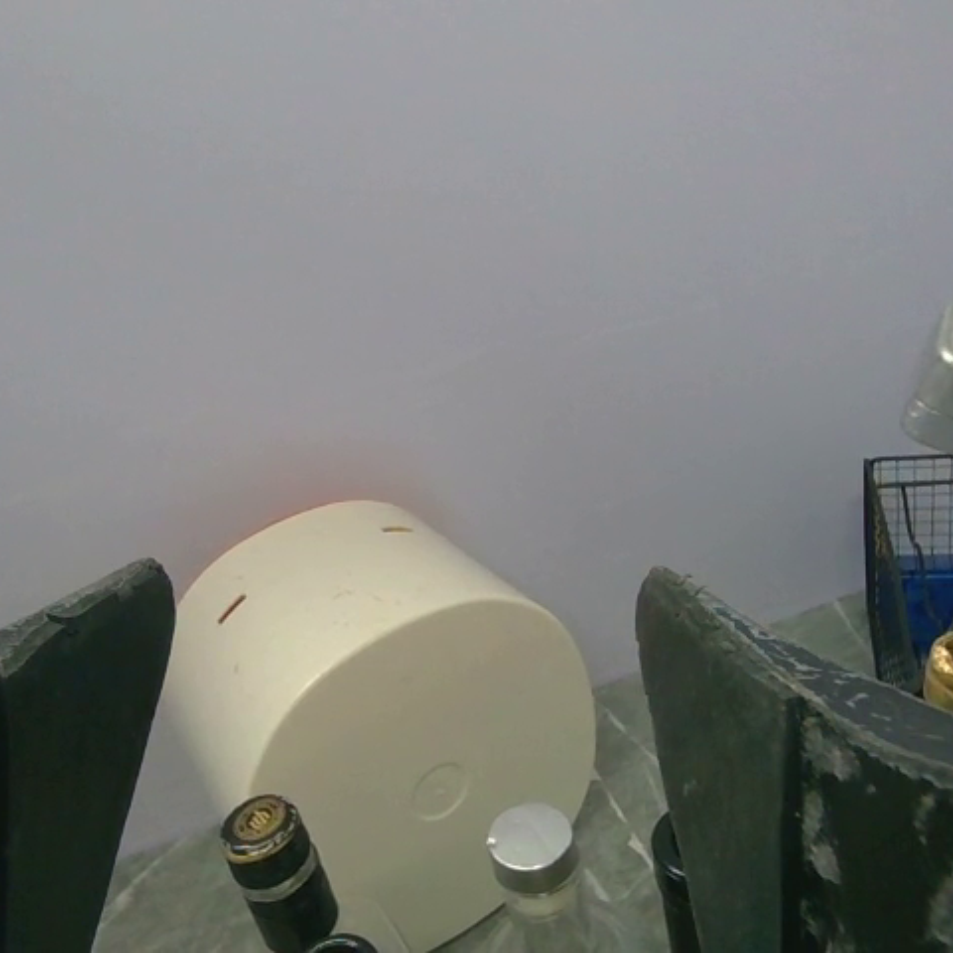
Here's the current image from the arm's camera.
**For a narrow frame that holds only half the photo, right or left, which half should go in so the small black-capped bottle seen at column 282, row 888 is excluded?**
Right

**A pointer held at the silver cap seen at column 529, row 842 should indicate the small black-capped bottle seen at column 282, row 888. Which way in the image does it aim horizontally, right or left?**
Left

